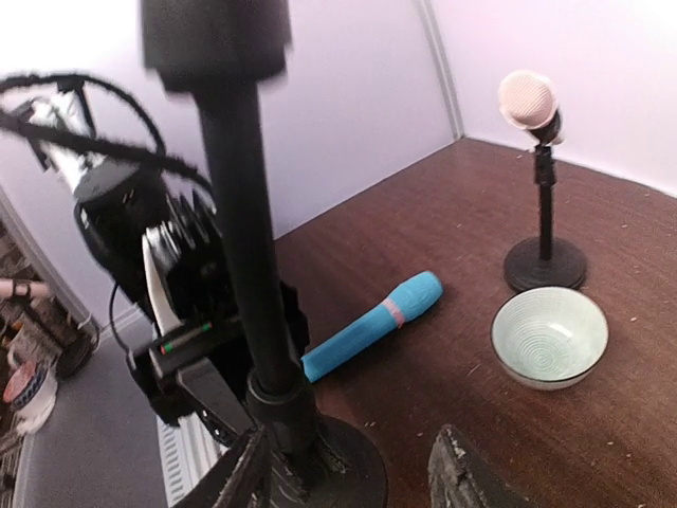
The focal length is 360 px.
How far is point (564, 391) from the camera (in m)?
0.282
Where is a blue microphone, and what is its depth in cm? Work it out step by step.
Location: (417, 293)
Edge pixels: (364, 314), (379, 338)
Size in pixels = sqrt((379 - 364)**2 + (338 - 314)**2) = 28 px
Physical size ~ 3.3 cm
Distance = focal length * physical size / size in pixels = 360 * 3.3 / 28 = 42.4 cm
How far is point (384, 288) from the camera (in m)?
0.498
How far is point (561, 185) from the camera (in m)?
0.544
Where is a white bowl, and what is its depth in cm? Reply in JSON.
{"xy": [551, 330], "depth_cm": 31.4}
